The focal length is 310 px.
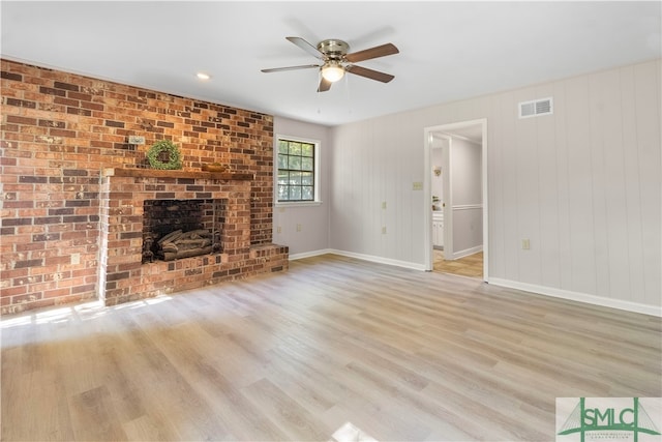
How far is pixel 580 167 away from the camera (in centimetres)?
336

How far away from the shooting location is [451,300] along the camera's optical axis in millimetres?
3346

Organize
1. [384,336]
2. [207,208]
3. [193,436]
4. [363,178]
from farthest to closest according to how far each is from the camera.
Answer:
[363,178] → [207,208] → [384,336] → [193,436]

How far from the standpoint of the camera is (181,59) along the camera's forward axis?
300cm

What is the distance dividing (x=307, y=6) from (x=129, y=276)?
10.2 feet

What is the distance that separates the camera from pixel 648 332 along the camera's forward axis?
8.37ft

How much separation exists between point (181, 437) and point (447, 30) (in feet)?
10.3

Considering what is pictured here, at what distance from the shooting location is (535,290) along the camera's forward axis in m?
3.66

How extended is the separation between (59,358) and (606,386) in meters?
3.48

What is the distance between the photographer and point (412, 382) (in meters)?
1.87

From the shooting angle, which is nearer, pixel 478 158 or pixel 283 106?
pixel 283 106

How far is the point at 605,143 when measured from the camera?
3.21 meters

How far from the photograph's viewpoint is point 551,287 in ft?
11.7

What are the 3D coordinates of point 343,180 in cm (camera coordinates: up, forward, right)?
(76, 584, 24)

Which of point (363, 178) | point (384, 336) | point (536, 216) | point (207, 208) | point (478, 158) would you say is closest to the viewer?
point (384, 336)

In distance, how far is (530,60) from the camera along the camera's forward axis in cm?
299

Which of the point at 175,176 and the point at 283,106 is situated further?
the point at 283,106

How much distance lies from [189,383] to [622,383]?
258cm

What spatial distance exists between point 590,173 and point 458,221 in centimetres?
261

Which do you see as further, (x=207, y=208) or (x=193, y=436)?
(x=207, y=208)

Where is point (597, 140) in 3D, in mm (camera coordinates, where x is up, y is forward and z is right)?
(844, 3254, 2786)

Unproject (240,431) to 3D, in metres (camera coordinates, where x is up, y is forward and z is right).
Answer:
(-1.00, 1.48, -0.43)

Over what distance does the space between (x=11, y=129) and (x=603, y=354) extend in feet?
17.4
